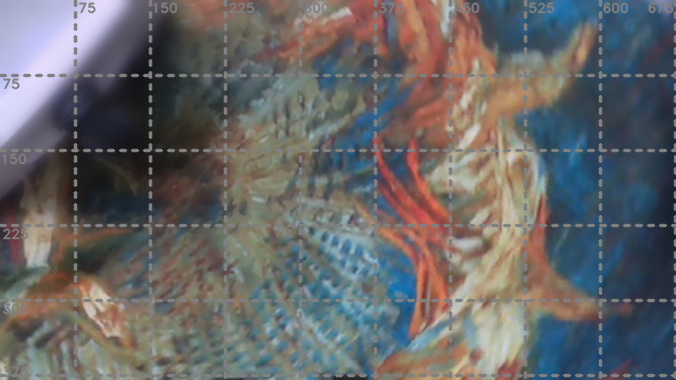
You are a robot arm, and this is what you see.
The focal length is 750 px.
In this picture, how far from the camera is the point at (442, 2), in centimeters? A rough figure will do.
Roughly 47cm

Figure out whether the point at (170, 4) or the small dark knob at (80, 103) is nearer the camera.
The small dark knob at (80, 103)

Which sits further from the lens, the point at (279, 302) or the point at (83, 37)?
The point at (279, 302)

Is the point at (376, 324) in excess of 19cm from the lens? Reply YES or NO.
YES

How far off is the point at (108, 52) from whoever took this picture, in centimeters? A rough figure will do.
Roughly 39cm

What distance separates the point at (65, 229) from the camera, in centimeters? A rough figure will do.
Roughly 43cm

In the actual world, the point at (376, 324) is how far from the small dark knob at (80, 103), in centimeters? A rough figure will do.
Roughly 21cm

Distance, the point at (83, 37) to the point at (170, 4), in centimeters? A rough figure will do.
Roughly 10cm

